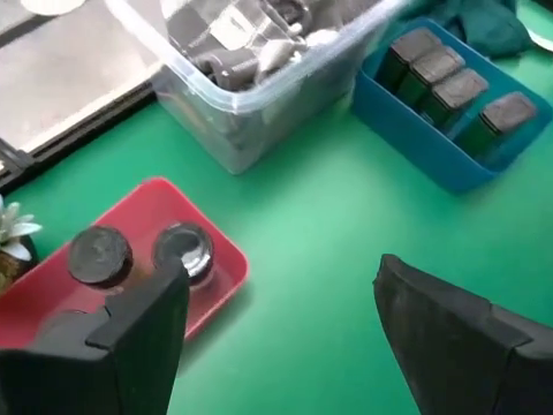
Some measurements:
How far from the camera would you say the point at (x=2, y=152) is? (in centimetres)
Approximately 36.4 centimetres
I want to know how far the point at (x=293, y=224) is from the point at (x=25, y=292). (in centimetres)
Approximately 25.6 centimetres
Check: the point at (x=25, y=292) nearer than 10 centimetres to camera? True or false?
False
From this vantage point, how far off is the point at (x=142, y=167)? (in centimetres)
Approximately 40.7 centimetres
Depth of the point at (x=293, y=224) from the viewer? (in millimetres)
Approximately 402 millimetres
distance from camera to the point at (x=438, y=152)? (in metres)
Approximately 0.407 metres
